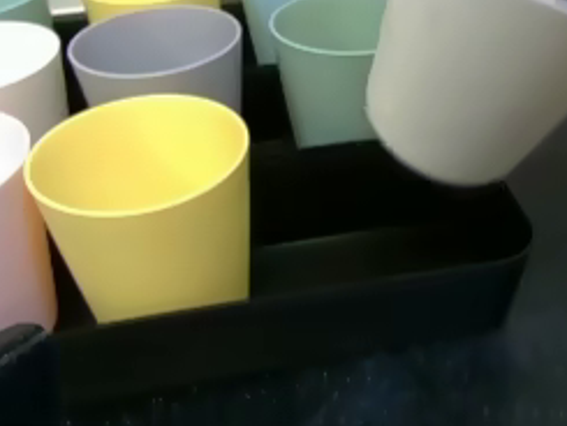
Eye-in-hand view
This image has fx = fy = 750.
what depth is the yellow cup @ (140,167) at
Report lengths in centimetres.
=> 28.5
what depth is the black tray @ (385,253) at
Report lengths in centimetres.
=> 33.4
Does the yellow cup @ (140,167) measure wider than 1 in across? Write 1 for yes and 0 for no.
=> 1
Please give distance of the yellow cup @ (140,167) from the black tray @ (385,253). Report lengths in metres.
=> 0.113
